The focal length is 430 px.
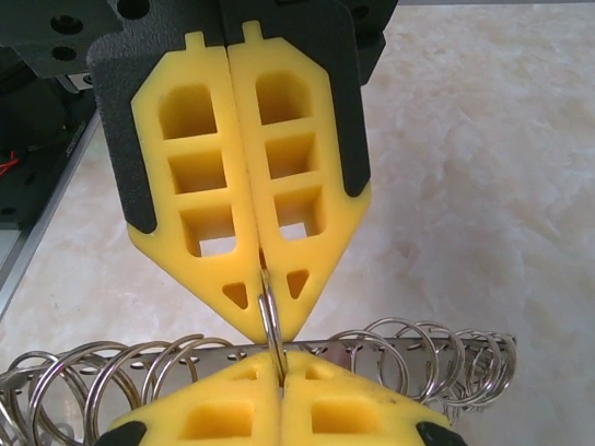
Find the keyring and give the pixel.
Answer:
(412, 356)

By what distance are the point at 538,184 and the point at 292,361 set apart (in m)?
0.317

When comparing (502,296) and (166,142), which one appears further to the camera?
(502,296)

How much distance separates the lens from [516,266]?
289mm

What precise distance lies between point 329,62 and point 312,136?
0.015 meters

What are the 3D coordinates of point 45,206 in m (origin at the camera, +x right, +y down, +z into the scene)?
(-0.196, -0.013, 0.325)

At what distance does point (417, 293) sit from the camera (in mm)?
277

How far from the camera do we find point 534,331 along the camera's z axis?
0.261 meters

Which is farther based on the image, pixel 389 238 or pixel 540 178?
pixel 540 178

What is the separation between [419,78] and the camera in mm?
426

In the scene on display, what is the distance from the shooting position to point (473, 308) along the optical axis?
0.270 m

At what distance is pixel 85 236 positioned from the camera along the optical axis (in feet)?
1.005

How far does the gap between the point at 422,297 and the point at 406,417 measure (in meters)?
0.218

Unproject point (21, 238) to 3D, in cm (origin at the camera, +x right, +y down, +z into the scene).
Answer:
(-20.3, 1.2, 30.7)

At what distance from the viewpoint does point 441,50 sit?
0.457 m

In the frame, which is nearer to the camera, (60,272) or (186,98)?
(186,98)

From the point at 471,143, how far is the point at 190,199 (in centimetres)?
33.1

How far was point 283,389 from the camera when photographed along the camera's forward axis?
2.97 inches
